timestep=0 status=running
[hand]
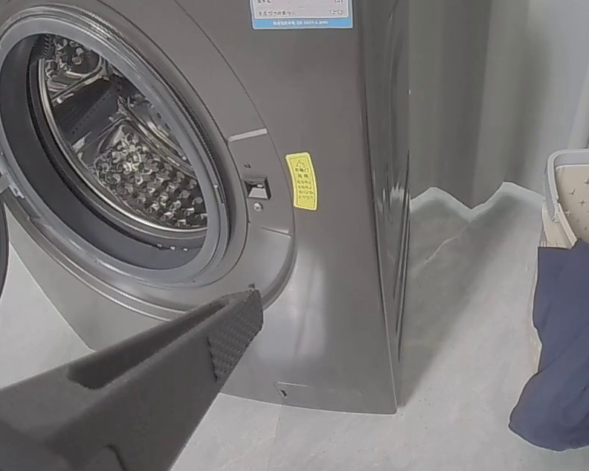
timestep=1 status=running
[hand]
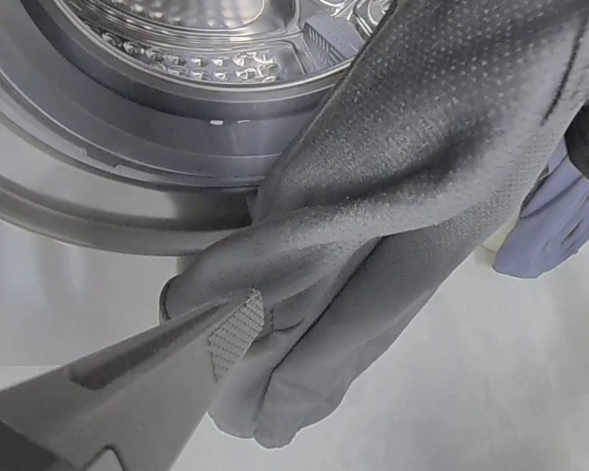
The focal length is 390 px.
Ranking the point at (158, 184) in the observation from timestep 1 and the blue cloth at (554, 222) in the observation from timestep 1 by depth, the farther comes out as the blue cloth at (554, 222) in the observation from timestep 1.
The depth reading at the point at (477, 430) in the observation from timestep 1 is 50cm.
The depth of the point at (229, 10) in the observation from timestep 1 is 42cm.
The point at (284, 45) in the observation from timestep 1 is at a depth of 47cm.
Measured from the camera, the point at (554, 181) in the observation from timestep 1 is 49cm away.
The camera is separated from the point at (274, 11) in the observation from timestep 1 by 45cm.
